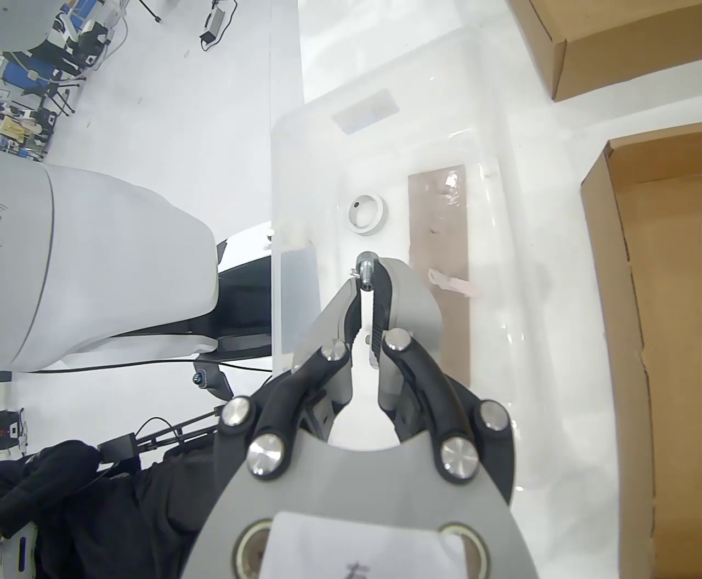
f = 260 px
Estimate how far from the lens pixel [345, 55] is.
Answer: 350 millimeters
How far is the small bolt @ [367, 267] from where the picture was taken?
Answer: 128 millimeters
Find the depth of pixel [332, 29].
Answer: 366 millimeters
